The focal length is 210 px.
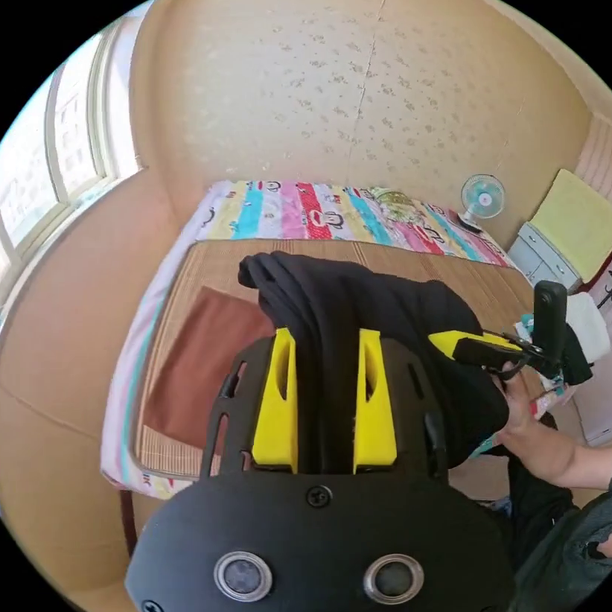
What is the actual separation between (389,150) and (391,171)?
0.213 m

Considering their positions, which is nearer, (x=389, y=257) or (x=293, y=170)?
(x=389, y=257)

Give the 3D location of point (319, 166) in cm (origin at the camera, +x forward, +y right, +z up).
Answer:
(163.6, 9.0, 122.8)

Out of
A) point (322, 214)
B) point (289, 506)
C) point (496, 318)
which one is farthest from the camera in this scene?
point (322, 214)

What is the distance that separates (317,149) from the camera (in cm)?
152.1

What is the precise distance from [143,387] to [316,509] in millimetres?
742

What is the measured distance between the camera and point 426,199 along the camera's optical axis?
1.819 m

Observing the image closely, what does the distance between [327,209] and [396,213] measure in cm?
57.5

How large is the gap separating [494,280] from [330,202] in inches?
52.16

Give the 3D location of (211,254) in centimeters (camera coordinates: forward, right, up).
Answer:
(95.3, -45.2, 25.4)

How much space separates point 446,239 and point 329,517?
182.2 centimetres

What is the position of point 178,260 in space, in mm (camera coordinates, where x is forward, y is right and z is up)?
(911, -614, 228)

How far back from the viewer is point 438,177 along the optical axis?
1632mm

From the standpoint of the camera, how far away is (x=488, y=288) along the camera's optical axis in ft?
3.390

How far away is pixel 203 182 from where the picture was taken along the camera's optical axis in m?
1.657

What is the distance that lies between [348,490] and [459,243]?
6.231ft

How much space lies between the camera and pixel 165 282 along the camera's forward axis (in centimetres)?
81.8

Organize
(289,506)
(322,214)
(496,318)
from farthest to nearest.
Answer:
(322,214), (496,318), (289,506)

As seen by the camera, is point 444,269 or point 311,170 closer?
point 444,269

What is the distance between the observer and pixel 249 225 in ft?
3.792

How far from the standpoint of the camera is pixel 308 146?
150.1 centimetres

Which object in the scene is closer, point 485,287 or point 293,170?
point 485,287

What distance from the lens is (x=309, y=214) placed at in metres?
1.297
